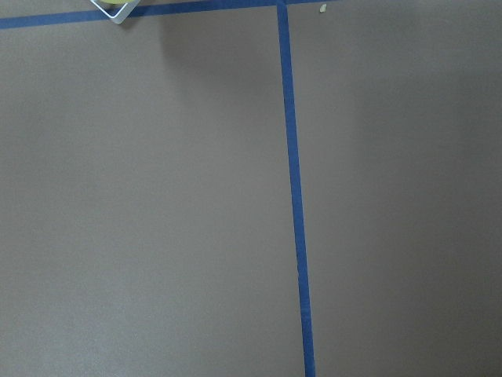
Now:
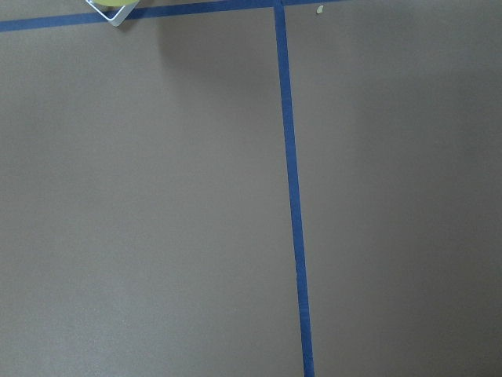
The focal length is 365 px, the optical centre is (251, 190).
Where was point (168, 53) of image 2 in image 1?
[170, 51]
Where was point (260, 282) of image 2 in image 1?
[261, 281]
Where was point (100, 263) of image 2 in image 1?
[101, 262]
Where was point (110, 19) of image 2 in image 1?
[112, 16]
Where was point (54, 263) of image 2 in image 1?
[55, 261]
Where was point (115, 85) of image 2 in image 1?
[117, 83]
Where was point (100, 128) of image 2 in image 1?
[102, 126]
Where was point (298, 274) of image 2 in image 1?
[299, 274]
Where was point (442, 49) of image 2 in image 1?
[445, 49]
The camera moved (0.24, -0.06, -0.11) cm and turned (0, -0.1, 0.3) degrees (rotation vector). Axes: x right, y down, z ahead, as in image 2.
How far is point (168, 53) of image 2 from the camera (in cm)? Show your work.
Same point in image 1: (170, 51)
Lens distortion: small
Corrected for the turn = (170, 51) rotated by (0, 0.1, -0.3) degrees = (170, 51)
Parallax in x = 170 - 168 = 2 px, too small to triangulate
Estimated depth ≈ 35.2 cm
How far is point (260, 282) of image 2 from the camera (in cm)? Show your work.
Same point in image 1: (261, 281)
Lens distortion: small
Corrected for the turn = (261, 281) rotated by (0, 0.1, -0.3) degrees = (262, 281)
Parallax in x = 262 - 260 = 2 px, too small to triangulate
Estimated depth ≈ 36.2 cm
